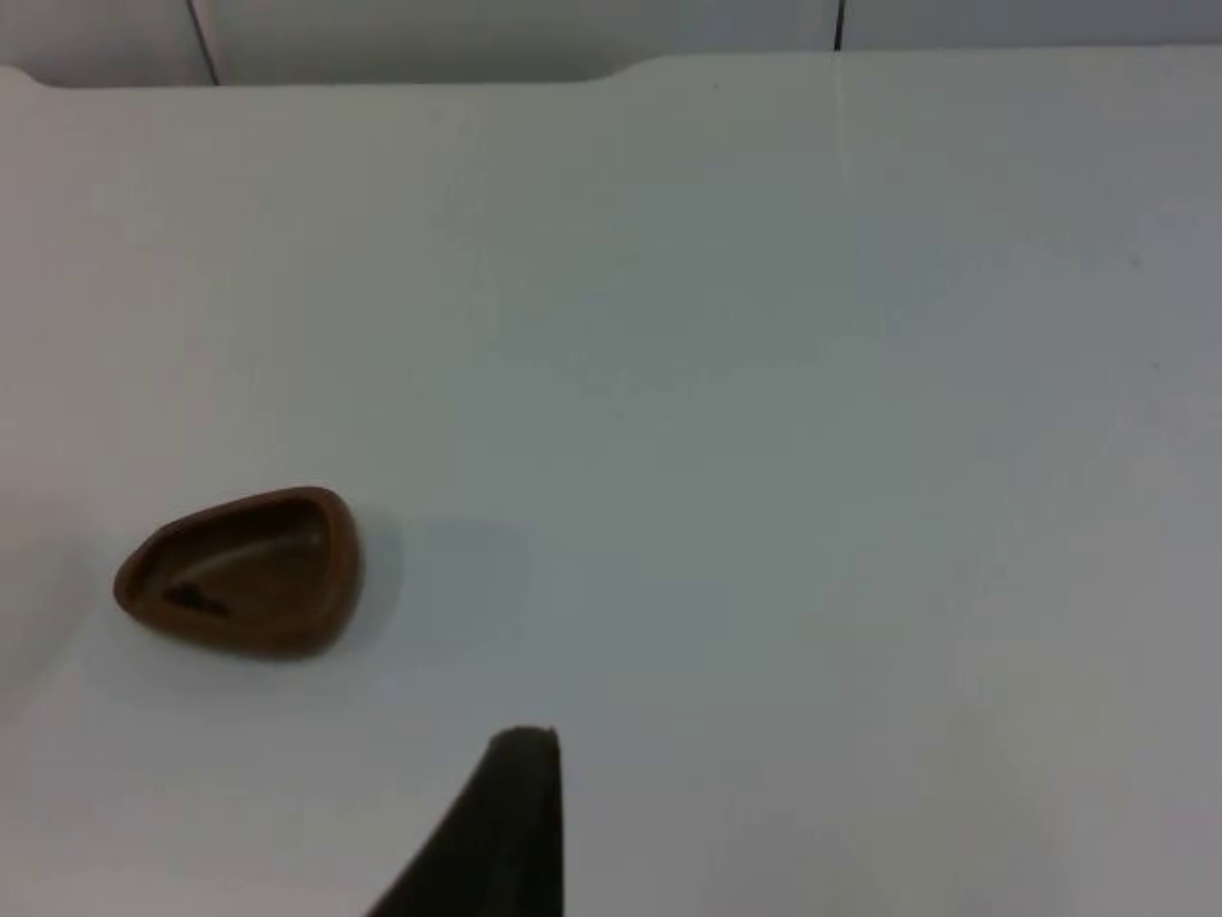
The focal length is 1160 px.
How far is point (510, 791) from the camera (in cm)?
10.1
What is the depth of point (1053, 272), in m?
0.573
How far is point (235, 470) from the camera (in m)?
0.521
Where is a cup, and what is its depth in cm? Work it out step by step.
Position in the image: (241, 566)
Endpoints: (117, 573), (361, 573)
Size in pixels = 361 - 117 = 244 px
Actual size ≈ 9.7 cm
Depth = focal length * actual size / size in pixels = 1160 * 9.7 / 244 = 46.1 cm
